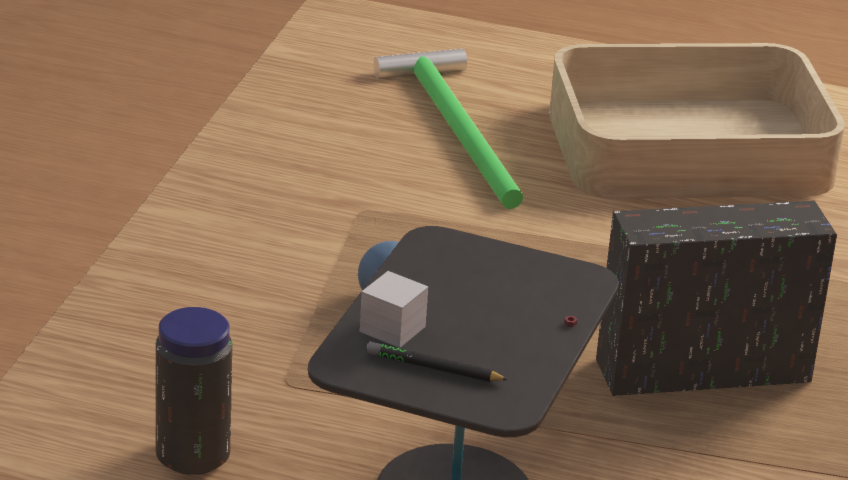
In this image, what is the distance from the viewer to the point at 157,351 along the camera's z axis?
6.872 ft

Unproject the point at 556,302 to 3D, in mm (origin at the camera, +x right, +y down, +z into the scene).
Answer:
(116, 55, 2078)

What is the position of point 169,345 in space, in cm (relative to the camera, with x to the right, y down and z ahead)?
(-22.4, 9.3, 207.8)

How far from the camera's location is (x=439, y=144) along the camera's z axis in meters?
2.701

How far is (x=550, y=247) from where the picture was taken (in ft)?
8.267

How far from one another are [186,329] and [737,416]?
21.68 inches

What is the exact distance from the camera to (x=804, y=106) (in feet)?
9.077

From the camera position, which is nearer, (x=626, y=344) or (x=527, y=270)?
(x=527, y=270)

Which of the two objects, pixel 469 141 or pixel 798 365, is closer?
pixel 798 365

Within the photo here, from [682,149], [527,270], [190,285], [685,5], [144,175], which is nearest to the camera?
[527,270]

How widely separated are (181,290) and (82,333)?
12.5 cm

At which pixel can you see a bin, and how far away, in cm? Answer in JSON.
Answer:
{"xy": [694, 106], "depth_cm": 281.1}

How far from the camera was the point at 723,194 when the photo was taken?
8.640 ft

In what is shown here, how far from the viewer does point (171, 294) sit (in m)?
2.401

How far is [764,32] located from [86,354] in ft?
8.426

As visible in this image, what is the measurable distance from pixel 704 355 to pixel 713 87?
24.09 inches

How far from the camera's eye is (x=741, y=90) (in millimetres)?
2825

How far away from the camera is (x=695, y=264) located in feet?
7.305

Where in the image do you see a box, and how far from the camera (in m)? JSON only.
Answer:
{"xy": [715, 297], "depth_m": 2.252}
